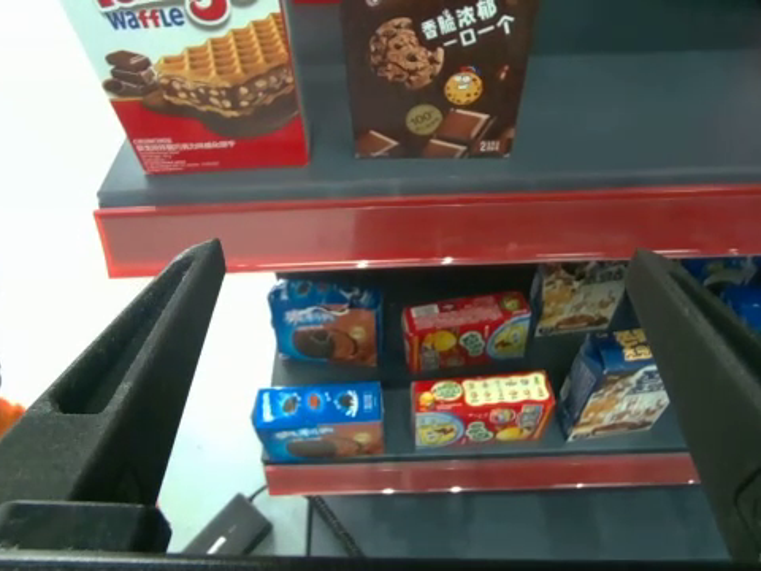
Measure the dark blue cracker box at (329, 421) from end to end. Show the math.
Real span ≈ 12.1 cm
Edges: (254, 426), (381, 419)
Span in the image = √((381 − 254)² + (426 − 419)²) = 127 px
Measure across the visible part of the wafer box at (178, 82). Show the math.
Real span ≈ 8.8 cm
Edges: (102, 87), (293, 76)
Span in the image = √((293 − 102)² + (87 − 76)²) = 191 px
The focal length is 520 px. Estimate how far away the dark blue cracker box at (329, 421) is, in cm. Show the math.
Depth = focal length × real span ÷ span in the image = 520 × 12.1 ÷ 127 = 49.5 cm
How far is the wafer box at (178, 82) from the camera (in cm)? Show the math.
Depth = focal length × real span ÷ span in the image = 520 × 8.8 ÷ 191 = 24.0 cm
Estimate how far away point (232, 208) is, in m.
0.263
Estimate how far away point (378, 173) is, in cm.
26.7
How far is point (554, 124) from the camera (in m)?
0.285
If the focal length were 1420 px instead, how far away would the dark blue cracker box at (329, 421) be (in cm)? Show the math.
Depth = focal length × real span ÷ span in the image = 1420 × 12.1 ÷ 127 = 135.3 cm
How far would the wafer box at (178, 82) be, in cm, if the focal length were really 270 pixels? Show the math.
Depth = focal length × real span ÷ span in the image = 270 × 8.8 ÷ 191 = 12.4 cm
